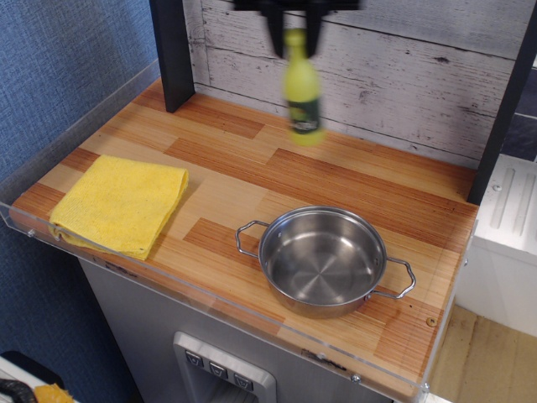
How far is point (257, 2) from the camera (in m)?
0.396
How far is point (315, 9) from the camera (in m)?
0.386
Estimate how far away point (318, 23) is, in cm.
39.5
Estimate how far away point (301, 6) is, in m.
0.395
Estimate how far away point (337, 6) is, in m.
0.392
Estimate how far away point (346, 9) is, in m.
0.394
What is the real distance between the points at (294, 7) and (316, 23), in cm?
2.2
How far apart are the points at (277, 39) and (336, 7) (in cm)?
5.2
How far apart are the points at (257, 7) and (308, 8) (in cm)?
4.2
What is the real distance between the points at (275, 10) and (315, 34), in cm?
3.7
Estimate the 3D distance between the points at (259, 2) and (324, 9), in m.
0.051
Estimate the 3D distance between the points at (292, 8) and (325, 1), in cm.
2.9
